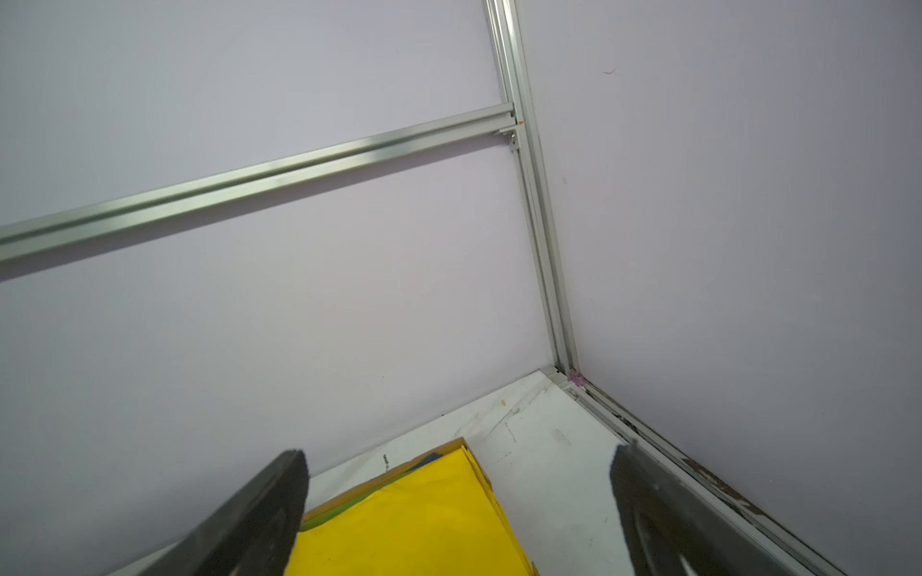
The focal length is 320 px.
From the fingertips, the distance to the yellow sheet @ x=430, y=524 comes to 0.255 m.
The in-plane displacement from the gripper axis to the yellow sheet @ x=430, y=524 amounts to 0.024 m left and 0.229 m down.
